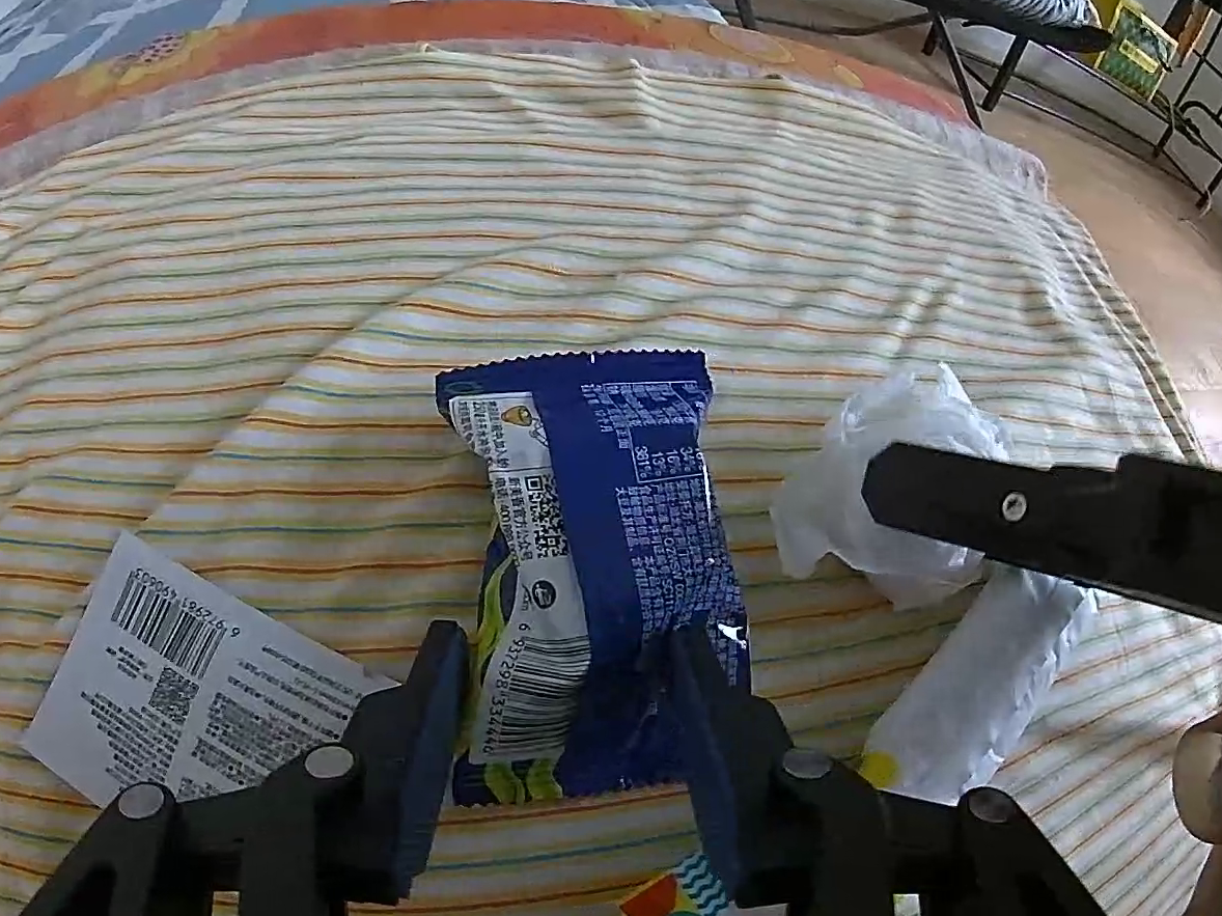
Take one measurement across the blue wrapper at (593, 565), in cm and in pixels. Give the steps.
Real size ≈ 9.1 cm
Edges: (585, 354), (603, 791)
Apparent size = √((603 − 585)² + (791 − 354)²) = 437 px
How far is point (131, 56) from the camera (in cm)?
27.9
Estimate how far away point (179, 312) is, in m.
0.158
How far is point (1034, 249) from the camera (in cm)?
24.7
